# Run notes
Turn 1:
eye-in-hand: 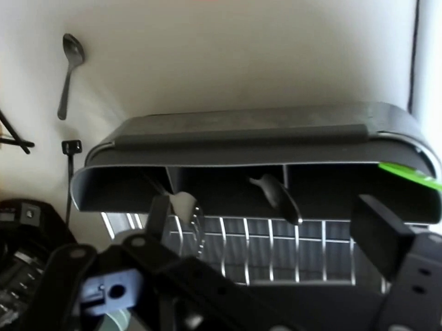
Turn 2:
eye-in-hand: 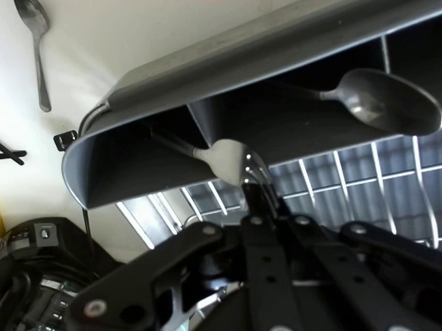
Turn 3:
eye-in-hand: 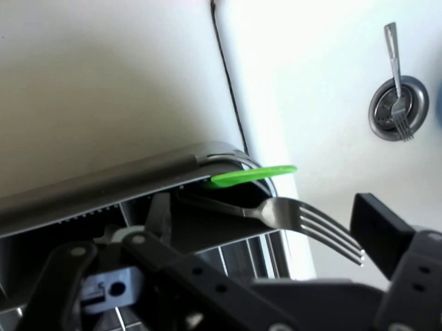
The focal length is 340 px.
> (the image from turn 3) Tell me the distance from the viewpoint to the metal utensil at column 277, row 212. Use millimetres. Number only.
227
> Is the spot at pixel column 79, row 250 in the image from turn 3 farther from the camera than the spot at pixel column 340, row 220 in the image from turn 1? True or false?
false
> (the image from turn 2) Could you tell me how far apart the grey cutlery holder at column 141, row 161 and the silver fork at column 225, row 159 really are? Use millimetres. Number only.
82
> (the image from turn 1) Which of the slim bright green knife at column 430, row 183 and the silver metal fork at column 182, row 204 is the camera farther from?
silver metal fork
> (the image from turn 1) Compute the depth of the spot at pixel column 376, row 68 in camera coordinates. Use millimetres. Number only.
341
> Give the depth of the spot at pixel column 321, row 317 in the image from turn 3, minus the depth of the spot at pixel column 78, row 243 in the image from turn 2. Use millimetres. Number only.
-392
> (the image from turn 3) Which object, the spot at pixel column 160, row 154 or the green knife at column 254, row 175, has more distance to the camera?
spot at pixel column 160, row 154
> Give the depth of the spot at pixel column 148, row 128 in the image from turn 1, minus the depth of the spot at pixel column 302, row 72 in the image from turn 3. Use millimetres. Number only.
-240
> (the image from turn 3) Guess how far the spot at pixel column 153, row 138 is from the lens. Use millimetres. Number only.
361
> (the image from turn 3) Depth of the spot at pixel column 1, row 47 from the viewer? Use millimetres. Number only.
316
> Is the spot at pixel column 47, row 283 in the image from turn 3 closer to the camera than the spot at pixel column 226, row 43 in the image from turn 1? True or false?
true
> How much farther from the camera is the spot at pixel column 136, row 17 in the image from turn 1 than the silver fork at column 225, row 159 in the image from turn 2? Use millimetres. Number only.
179
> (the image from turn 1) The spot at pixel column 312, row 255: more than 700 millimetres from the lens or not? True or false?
false
